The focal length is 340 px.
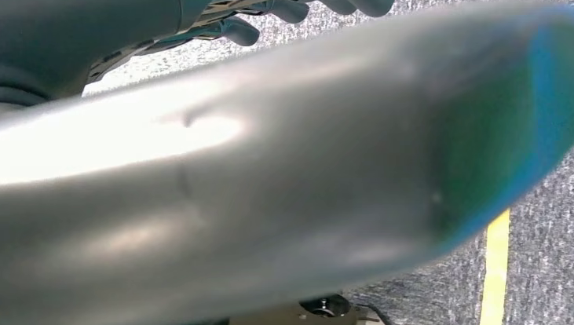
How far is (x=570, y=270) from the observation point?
0.352 meters

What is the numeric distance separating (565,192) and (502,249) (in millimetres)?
88

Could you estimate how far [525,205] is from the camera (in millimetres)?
365

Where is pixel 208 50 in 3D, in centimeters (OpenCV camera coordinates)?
(-11.8, -16.9, 51.2)

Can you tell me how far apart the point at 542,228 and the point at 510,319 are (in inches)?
4.22

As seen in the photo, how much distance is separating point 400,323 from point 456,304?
0.072 metres

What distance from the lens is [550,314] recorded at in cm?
36.0

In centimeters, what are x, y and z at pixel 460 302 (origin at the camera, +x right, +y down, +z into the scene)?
(20.2, 16.3, 39.3)

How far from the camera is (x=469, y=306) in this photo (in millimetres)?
389

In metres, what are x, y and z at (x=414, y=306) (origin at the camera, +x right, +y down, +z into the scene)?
(0.156, 0.175, 0.412)

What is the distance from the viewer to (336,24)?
0.438m

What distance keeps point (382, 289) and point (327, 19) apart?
35.4 centimetres

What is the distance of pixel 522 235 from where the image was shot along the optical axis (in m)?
0.367

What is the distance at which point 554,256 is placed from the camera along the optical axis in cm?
35.7

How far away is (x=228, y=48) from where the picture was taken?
0.498m

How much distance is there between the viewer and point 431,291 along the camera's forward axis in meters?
0.404
